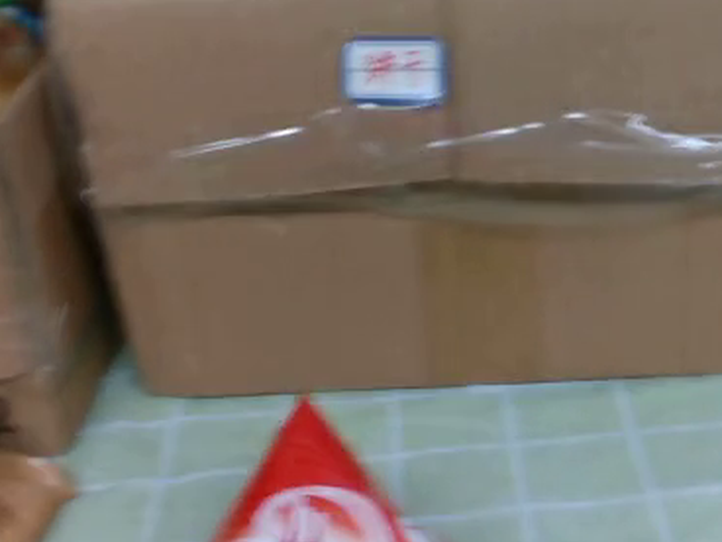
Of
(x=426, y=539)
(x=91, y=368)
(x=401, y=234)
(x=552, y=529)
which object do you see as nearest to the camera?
(x=426, y=539)

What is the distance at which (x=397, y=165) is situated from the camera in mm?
466

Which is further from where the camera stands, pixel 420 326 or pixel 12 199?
pixel 420 326

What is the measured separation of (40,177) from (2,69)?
0.109 m

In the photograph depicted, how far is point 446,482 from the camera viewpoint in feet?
1.574

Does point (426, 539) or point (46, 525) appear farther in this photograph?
point (46, 525)

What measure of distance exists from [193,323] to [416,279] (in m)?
0.101

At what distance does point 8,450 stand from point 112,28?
19.1 cm

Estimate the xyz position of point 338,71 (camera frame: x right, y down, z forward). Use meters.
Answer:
(-0.008, -0.075, 0.446)

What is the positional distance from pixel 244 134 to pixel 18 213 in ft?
0.299

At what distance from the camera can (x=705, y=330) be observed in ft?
1.668

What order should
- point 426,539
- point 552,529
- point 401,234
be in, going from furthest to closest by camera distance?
point 401,234 → point 552,529 → point 426,539

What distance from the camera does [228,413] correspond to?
53.8cm

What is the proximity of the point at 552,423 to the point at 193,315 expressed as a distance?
16.2 cm

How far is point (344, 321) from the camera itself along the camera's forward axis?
1.701ft

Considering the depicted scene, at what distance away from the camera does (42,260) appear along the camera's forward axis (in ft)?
1.612

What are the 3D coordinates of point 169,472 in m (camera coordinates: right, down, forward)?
(-0.079, 0.084, 0.506)

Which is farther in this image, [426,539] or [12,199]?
[12,199]

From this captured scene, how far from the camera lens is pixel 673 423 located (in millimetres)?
497

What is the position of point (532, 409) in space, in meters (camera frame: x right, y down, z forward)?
(0.075, 0.060, 0.516)

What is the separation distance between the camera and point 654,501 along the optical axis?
0.457 meters

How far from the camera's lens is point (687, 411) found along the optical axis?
50.3 centimetres

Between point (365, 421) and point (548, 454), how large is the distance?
83 mm
